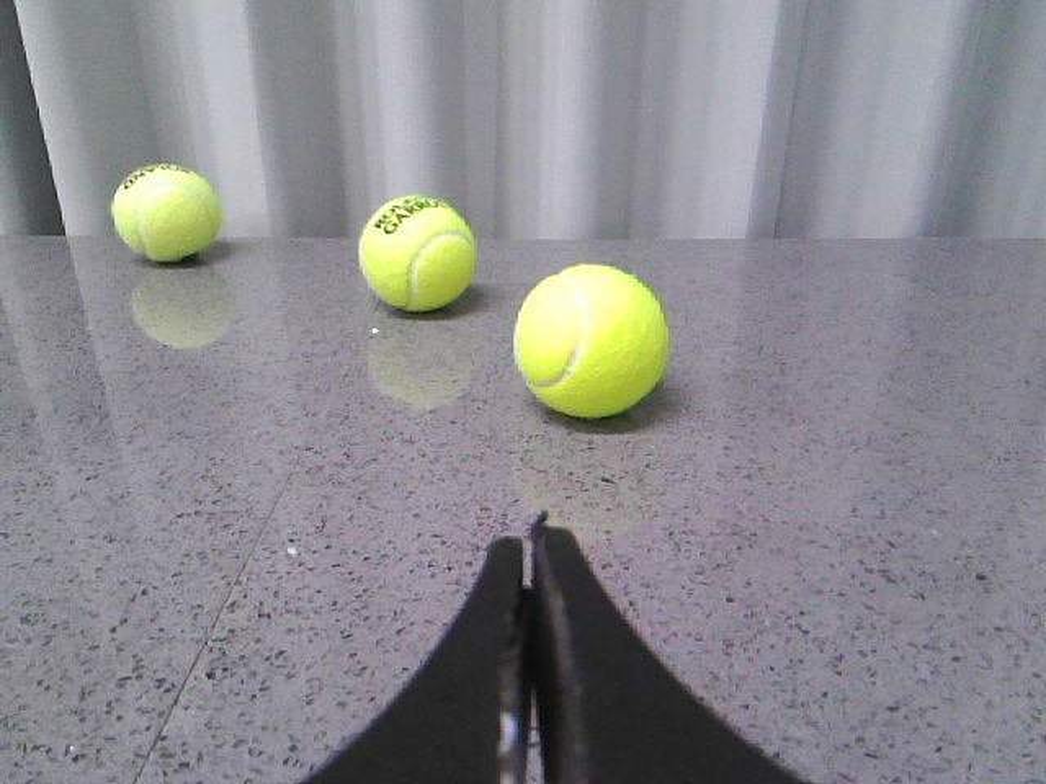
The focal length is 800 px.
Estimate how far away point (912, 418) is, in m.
0.350
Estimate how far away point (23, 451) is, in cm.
33.7
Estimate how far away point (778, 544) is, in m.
0.266
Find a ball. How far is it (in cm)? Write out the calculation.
Pixel: (590, 342)
Edges: (514, 341), (669, 341)
Size in the image = 669 - 514 = 155 px
Actual size: about 6.5 cm
Depth = focal length * actual size / size in the image = 800 * 6.5 / 155 = 33.5 cm
